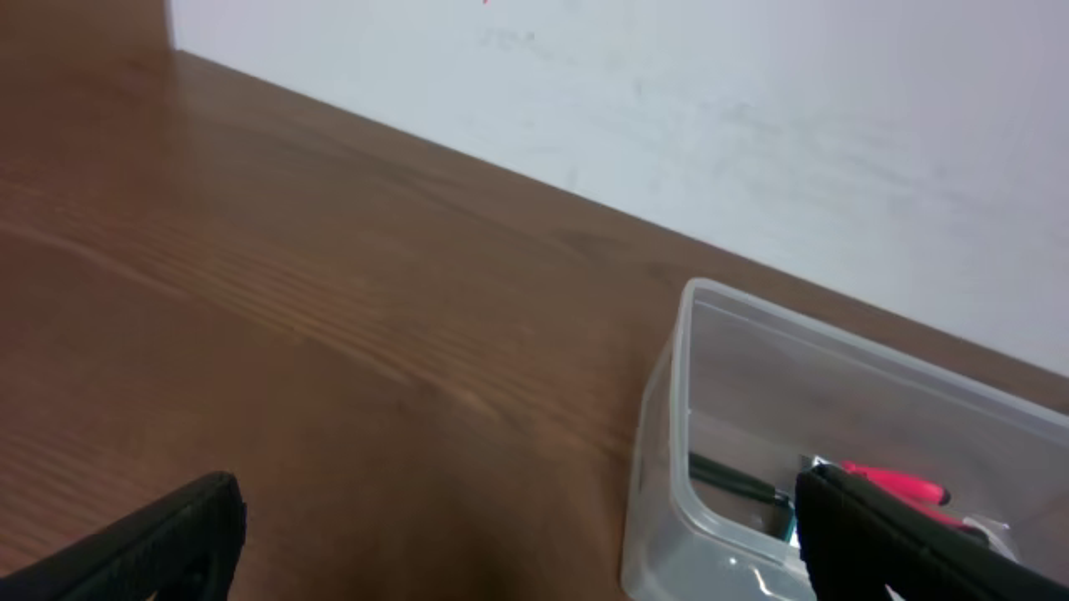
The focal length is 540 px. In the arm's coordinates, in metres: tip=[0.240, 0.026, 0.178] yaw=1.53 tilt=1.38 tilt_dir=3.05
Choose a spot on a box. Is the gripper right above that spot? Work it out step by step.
Box: pixel (777, 391)
Spot straight below the gripper: below the picture
Error right in the picture ≈ 0.229 m
Error up in the picture ≈ 0.226 m
Picture right, in the arm's axes = (cos(yaw), sin(yaw)) = (cos(1.53), sin(1.53)) = (0.041, 0.999)
Picture up, in the arm's axes = (-sin(yaw), cos(yaw)) = (-0.999, 0.041)
Move = error right × picture right + error up × picture up = 0.229 × (0.041, 0.999) + 0.226 × (-0.999, 0.041) = (-0.216, 0.238) m
Target = tip + move = (0.240, 0.026) + (-0.216, 0.238) = (0.024, 0.264) m
Length of the move = √((-0.216)² + 0.238²) = 0.321 m
Lined up (within 0.02 m)? 0.321 ≥ 0.02, so no
